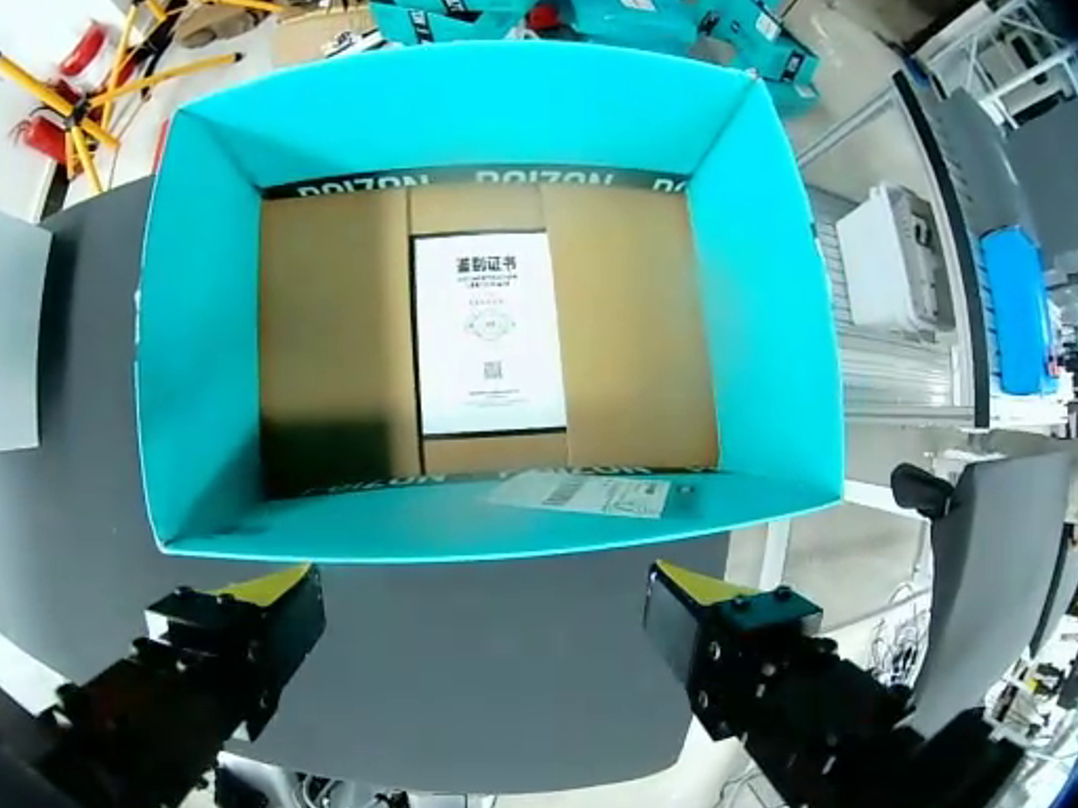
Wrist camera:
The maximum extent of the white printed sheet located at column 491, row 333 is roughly 16.7 centimetres.
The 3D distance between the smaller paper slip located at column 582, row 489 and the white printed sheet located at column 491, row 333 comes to 14.6 centimetres.
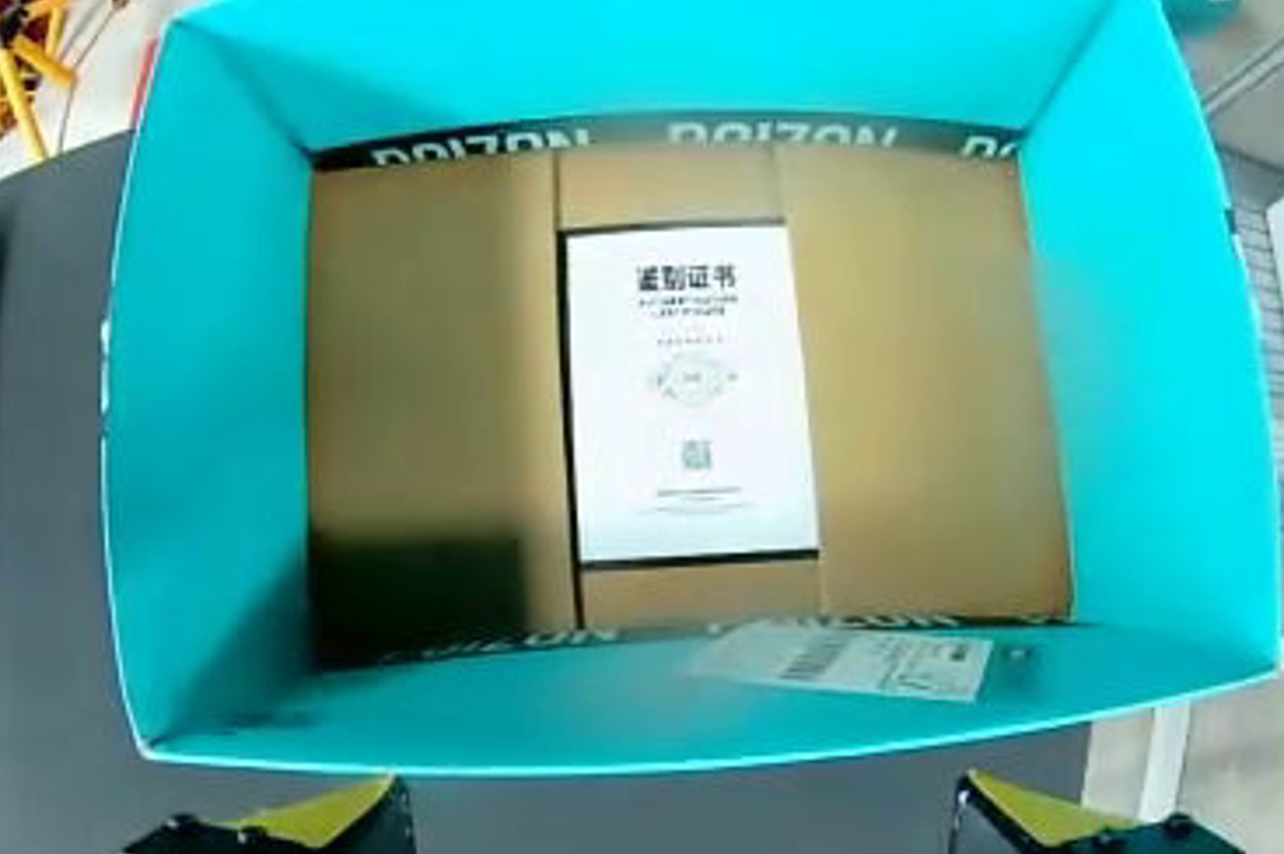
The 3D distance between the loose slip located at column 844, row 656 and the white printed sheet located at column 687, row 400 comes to 14.7 centimetres.
